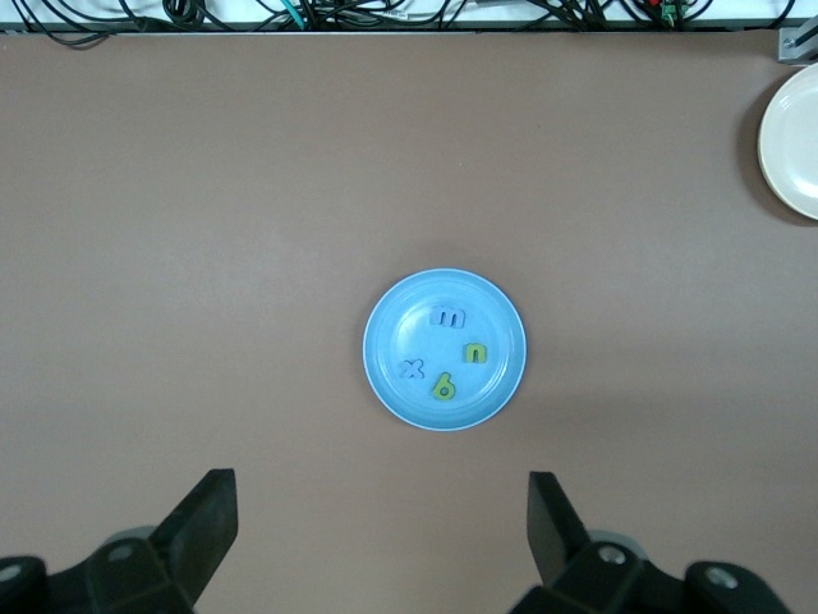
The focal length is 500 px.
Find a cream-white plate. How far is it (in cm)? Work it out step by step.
Location: (787, 134)
Opposite edges: (787, 81), (787, 204)
Span in pixels = 204 - 81 = 123 px
Physical span ~ 15.1 cm
Depth = focal length * physical span / span in pixels = 500 * 15.1 / 123 = 61.4 cm
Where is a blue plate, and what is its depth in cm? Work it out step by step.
Location: (444, 338)
Opposite edges: (363, 349), (525, 349)
Span in pixels = 525 - 363 = 162 px
Physical span ~ 20.0 cm
Depth = focal length * physical span / span in pixels = 500 * 20.0 / 162 = 61.7 cm
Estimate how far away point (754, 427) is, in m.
0.631
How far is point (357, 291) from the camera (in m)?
0.634
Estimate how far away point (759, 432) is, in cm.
63.1
